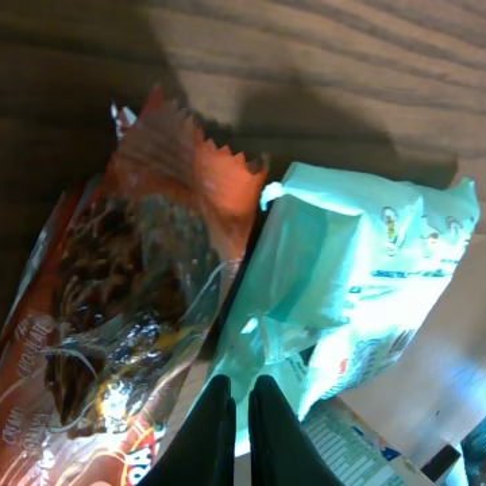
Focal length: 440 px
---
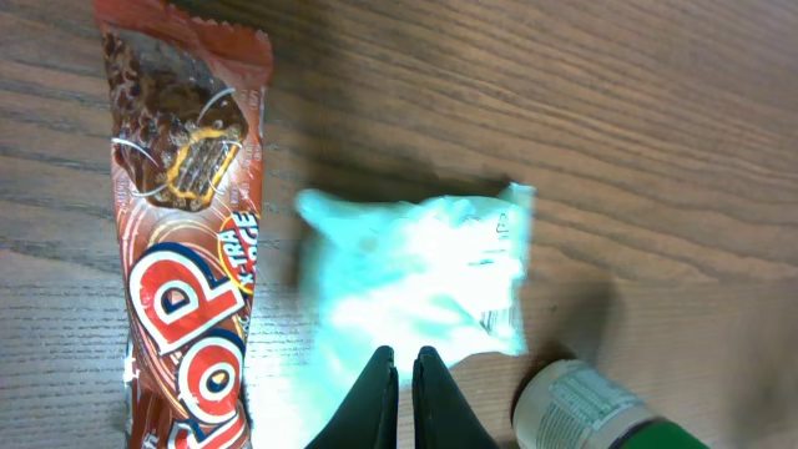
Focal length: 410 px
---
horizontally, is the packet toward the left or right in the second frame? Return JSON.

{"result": "left"}

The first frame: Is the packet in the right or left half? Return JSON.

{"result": "left"}

